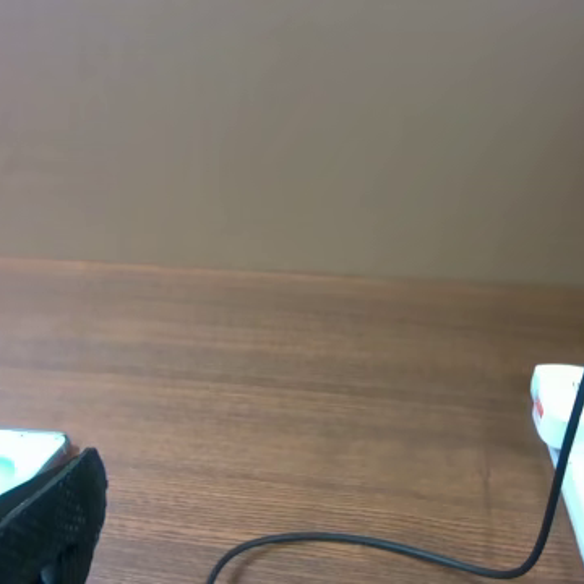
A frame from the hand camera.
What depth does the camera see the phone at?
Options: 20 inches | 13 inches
13 inches
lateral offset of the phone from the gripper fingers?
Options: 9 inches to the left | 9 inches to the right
9 inches to the left
